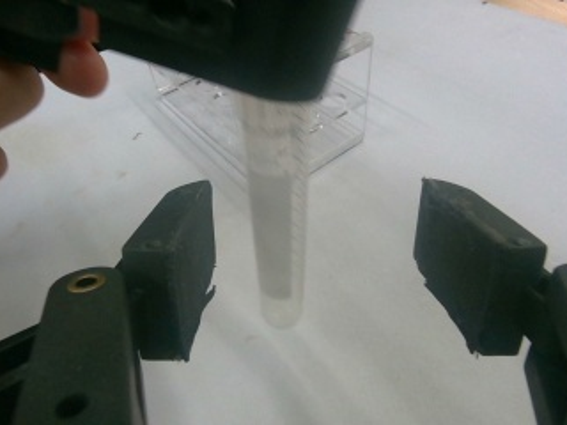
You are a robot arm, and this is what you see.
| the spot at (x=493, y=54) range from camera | 32.1 centimeters |
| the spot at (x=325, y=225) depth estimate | 21.7 centimeters |
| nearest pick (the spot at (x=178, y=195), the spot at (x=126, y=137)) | the spot at (x=178, y=195) |
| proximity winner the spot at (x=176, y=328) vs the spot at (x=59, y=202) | the spot at (x=176, y=328) |
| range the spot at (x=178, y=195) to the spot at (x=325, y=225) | 13.2 centimeters |
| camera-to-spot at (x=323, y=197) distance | 23.0 centimeters |
